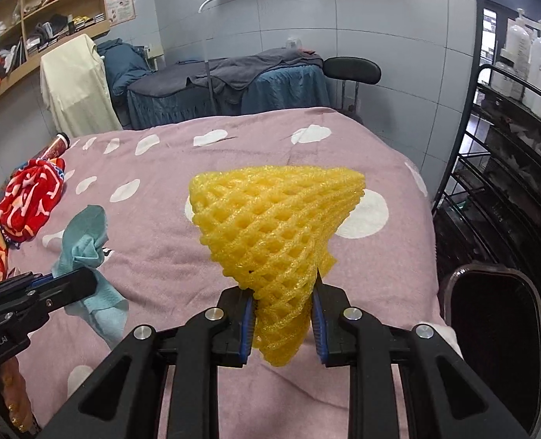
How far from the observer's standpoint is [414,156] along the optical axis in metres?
1.12

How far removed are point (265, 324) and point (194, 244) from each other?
8.42 inches

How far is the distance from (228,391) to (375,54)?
4.436 ft

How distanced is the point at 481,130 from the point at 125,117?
250.2 centimetres

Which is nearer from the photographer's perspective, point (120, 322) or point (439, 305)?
point (120, 322)

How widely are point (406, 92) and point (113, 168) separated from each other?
1.26 meters

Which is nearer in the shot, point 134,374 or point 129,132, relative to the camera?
point 134,374

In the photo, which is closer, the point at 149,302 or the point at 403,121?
the point at 149,302

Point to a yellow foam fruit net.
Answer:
[275, 220]

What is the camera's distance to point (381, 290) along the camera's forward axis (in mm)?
181

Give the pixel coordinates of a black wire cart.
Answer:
(519, 193)

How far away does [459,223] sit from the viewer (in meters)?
0.58

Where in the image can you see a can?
(55, 146)

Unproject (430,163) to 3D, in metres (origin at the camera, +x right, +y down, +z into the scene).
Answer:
(0.868, -0.301, 1.064)

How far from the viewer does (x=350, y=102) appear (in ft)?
3.72

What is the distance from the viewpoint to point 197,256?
28.0cm

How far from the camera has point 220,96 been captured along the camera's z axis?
2.839 ft

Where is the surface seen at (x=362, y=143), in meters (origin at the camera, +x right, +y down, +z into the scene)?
(0.139, -0.115, 0.331)

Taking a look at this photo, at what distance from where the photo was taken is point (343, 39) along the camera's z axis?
3.177 ft

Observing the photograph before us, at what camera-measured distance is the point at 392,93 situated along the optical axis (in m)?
0.99

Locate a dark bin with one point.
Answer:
(492, 348)

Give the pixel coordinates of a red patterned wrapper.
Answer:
(30, 201)
